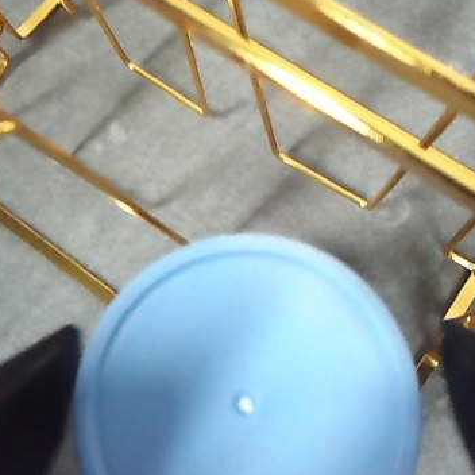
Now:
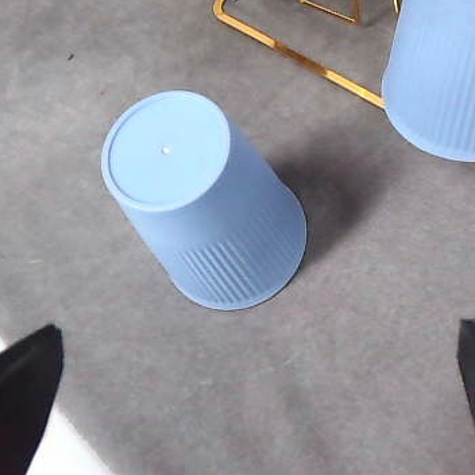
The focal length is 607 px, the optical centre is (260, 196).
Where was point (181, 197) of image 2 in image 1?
out of view
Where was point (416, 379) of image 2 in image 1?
out of view
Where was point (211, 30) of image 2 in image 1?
out of view
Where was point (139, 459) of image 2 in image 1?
out of view
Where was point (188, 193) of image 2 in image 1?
out of view
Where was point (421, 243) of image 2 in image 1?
out of view
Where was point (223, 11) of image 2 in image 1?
out of view
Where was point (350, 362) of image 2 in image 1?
out of view
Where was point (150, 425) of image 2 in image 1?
out of view
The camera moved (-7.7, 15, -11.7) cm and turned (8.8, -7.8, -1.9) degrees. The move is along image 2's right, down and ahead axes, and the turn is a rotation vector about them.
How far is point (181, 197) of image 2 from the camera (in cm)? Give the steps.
In image 1: out of view, so can't triangulate
Depth by eye ≈ 23.4 cm
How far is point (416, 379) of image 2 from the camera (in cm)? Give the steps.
In image 1: out of view, so can't triangulate
Depth by eye ≈ 29.2 cm
